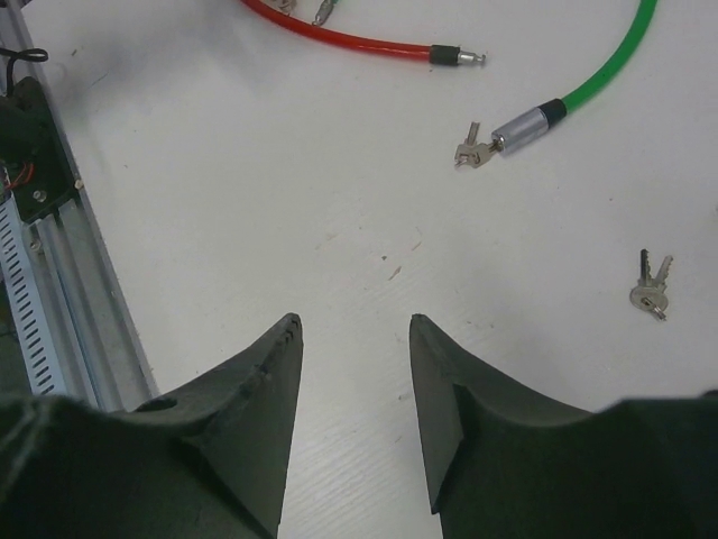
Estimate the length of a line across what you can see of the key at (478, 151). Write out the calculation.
Actual size ≈ 2.5 cm
Edges: (464, 143), (489, 158)
Apparent size = sqrt((489 - 464)^2 + (158 - 143)^2) = 29 px
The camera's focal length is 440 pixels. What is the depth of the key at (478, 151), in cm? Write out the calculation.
Distance = focal length * actual size / apparent size = 440 * 2.5 / 29 = 37.9 cm
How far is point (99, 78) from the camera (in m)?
0.514
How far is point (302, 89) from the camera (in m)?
0.431
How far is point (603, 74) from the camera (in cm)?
34.7
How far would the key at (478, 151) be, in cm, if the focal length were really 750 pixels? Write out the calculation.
Distance = focal length * actual size / apparent size = 750 * 2.5 / 29 = 64.7 cm
